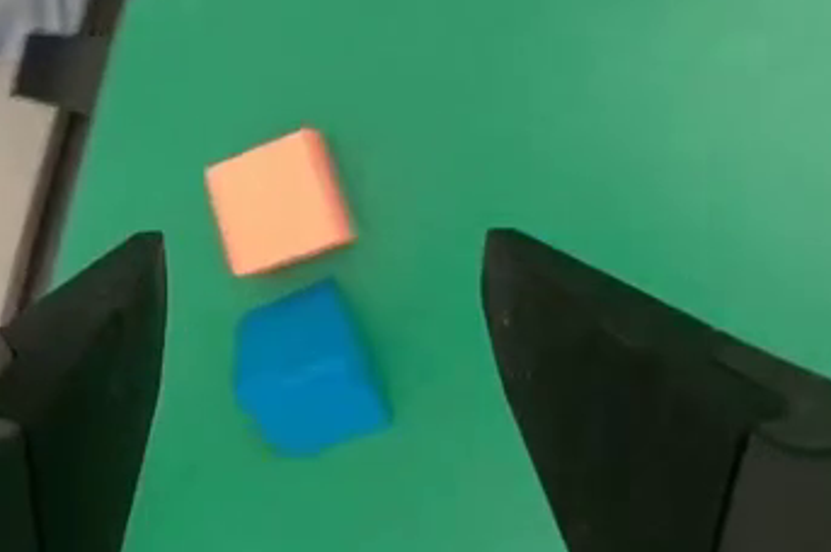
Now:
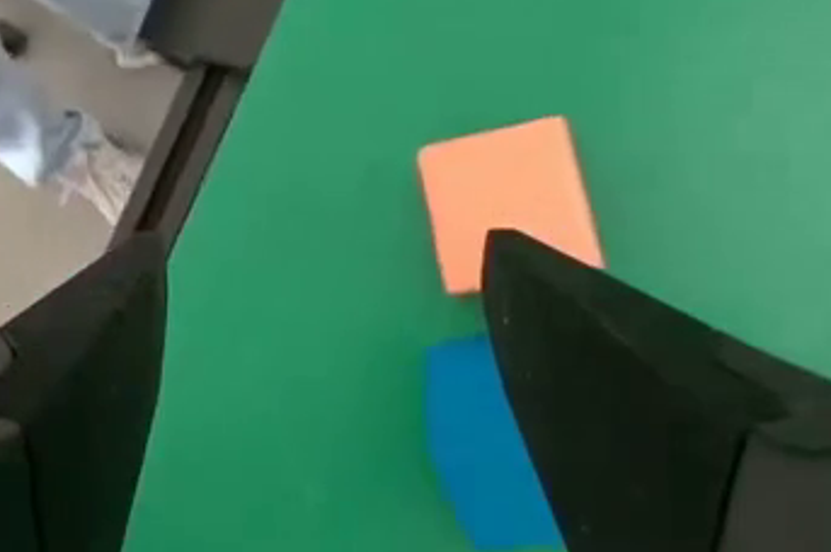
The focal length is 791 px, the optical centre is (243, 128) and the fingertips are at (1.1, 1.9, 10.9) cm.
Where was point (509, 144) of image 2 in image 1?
[269, 157]
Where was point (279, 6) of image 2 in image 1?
[107, 56]
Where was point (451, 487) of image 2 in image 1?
[254, 418]
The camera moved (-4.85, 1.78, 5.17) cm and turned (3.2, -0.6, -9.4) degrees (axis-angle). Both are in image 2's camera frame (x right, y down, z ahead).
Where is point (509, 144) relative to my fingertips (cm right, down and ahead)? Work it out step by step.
Same point in image 1: (269, 157)
Lens distortion: small
Without the rotation = (269, 157) rotated by (-3.2, 0.6, 9.4) degrees = (269, 206)
Disparity in x = 269 - 509 = -240 px
Pixels from centre = 269 - 243 = 26 px
Depth = (focal length * move right - pixels from centre * move ahead) / disparity = (791 * (-4.85) - 26 * 5.17) / (-240) = (-3836.35 - 134.42) / (-240) = -3970.77 / (-240) = 16.5 cm
Right of the camera = (x - centre x) * depth / focal length = (509 - 243) * 16.5 / 791 = 5.5 cm
Down from the camera = (y - centre y) * depth / focal length = (144 - 128) * 16.5 / 791 = 0.3 cm
Offset = (right, down, depth) - fingertips = (5.5, 0.3, 16.5) - (1.1, 1.9, 10.9) = (4.4, -1.6, 5.6) cm
Between the fingers? no
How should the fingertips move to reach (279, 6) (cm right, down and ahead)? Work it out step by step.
Same point in image 1: (107, 56)
Lens distortion: small
Without the rotation = (107, 56) rotated by (-3.2, 0.6, 9.4) degrees = (126, 80)
Disparity in x = 126 - 279 = -153 px
Pixels from centre = 126 - 243 = -117 px
Depth = (focal length * move right - pixels from centre * move ahead) / disparity = (791 * (-4.85) - (-117) * 5.17) / (-153) = (-3836.35 - (-604.89)) / (-153) = -3231.46 / (-153) = 21.1 cm
Right of the camera = (x - centre x) * depth / focal length = (279 - 243) * 21.1 / 791 = 1.0 cm
Down from the camera = (y - centre y) * depth / focal length = (6 - 128) * 21.1 / 791 = -3.3 cm
Offset = (right, down, depth) - fingertips = (1.0, -3.3, 21.1) - (1.1, 1.9, 10.9) = (-0.1, -5.2, 10.2) cm
Between the fingers? no
